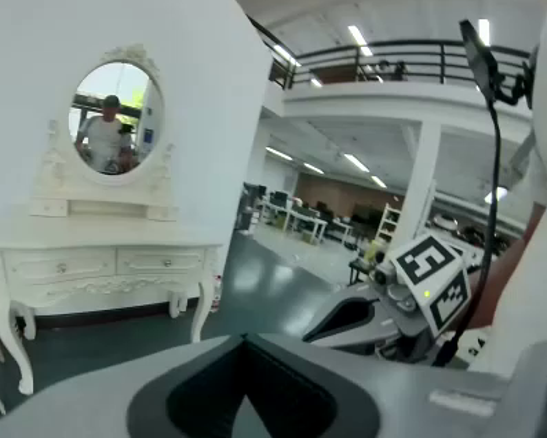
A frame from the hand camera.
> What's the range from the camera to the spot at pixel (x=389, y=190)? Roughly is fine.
573cm
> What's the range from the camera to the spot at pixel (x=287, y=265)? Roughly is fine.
299cm
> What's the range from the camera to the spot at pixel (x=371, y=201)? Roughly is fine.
587cm
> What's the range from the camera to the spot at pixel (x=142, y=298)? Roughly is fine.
119cm
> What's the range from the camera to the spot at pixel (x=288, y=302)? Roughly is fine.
201cm
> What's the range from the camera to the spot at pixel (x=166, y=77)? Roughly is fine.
95cm
